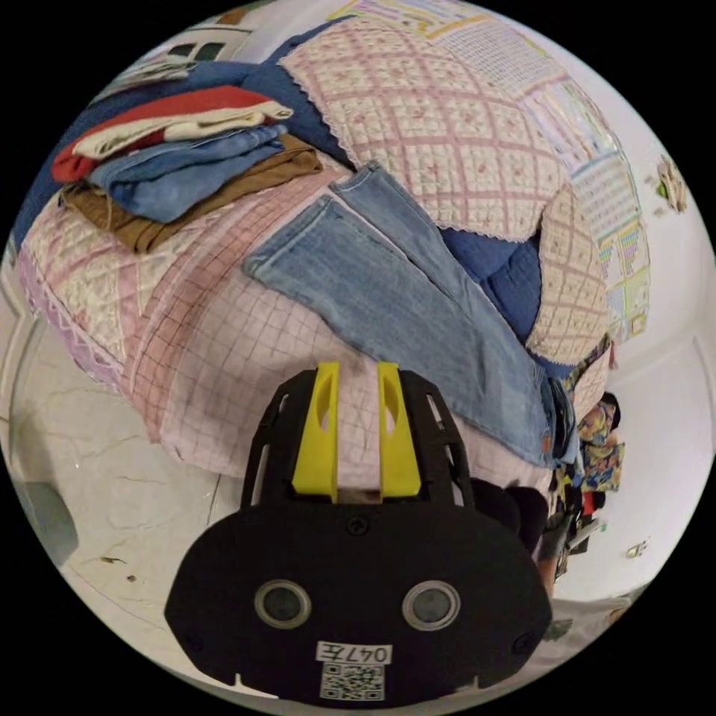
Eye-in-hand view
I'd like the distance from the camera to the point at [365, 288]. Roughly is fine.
I'd say 30 cm.

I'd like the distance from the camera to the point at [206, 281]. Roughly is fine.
I'd say 18 cm.

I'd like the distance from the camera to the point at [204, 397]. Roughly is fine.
I'd say 16 cm.

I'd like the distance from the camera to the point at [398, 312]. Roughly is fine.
I'd say 33 cm.

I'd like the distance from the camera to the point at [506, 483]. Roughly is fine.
I'd say 40 cm.

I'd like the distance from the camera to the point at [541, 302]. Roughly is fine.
I'd say 66 cm.

